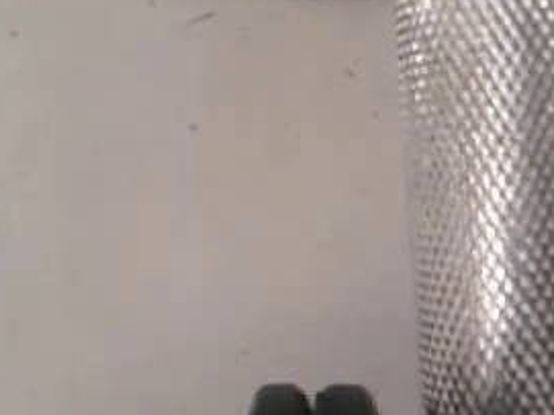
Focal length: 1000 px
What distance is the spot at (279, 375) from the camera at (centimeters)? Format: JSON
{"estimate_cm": 16.9}
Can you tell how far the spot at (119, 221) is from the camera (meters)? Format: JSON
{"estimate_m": 0.162}
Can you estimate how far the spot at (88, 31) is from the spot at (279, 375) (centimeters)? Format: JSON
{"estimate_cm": 6.4}
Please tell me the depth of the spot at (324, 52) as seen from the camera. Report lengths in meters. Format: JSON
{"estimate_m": 0.180}
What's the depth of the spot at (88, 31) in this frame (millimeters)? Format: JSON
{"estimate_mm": 162}
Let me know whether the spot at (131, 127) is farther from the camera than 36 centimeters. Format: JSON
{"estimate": false}
